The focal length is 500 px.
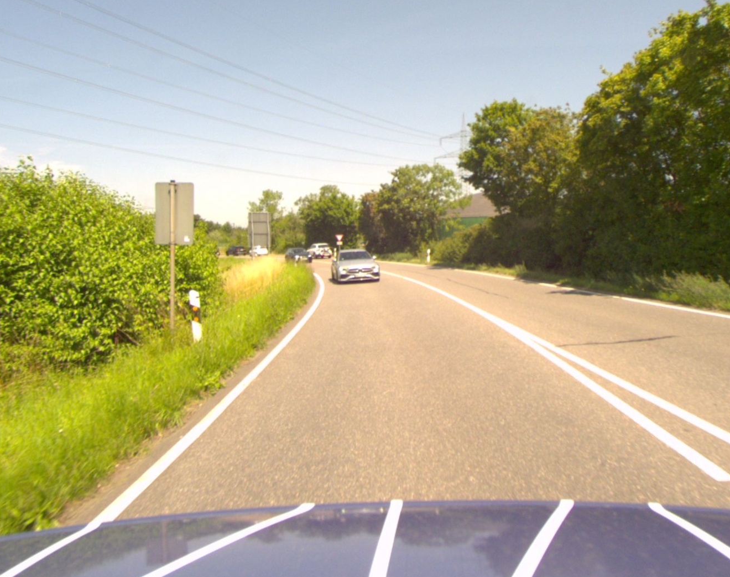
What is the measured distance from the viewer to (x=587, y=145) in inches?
607

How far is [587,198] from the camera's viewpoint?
62.2ft

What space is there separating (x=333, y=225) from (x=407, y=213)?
2081 cm

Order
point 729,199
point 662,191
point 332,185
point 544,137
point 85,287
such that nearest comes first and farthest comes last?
point 85,287, point 729,199, point 662,191, point 544,137, point 332,185

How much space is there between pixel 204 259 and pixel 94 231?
404 centimetres

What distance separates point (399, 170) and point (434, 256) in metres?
9.26

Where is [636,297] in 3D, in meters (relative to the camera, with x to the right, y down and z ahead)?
(6.64, 0.21, 11.82)

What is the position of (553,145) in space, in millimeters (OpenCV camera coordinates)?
(8125, -6118, 20551)

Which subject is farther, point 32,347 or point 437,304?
point 437,304

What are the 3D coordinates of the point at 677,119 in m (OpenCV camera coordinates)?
(8.89, -4.77, 13.34)

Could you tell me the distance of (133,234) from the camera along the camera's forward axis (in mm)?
10332

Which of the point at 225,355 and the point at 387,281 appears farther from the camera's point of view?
the point at 387,281

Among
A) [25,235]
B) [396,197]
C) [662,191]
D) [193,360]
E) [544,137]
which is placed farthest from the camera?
[396,197]

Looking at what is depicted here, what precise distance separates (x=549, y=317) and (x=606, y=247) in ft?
28.4

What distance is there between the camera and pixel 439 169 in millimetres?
40410

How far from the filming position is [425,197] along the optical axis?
142ft

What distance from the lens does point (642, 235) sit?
14938 millimetres

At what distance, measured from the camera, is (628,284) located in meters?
12.8

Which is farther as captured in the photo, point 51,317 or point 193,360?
point 51,317

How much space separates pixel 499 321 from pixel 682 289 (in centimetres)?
396

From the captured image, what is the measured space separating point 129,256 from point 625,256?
1384cm

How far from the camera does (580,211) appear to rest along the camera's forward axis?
19342mm

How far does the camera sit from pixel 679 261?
13236 millimetres
